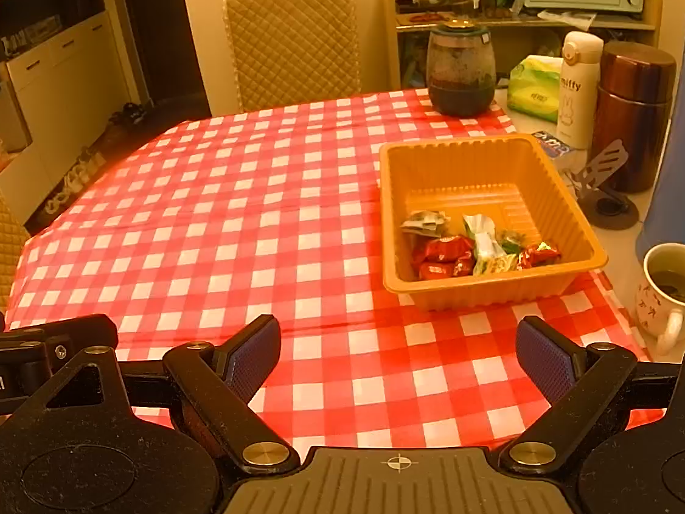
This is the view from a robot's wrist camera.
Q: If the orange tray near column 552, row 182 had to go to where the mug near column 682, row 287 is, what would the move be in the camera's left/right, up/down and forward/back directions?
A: 10.7 cm to the right; 11.2 cm down; 12.3 cm back
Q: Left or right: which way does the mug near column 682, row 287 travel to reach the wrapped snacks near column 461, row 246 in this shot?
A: Left
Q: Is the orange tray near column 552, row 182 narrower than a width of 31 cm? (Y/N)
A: Y
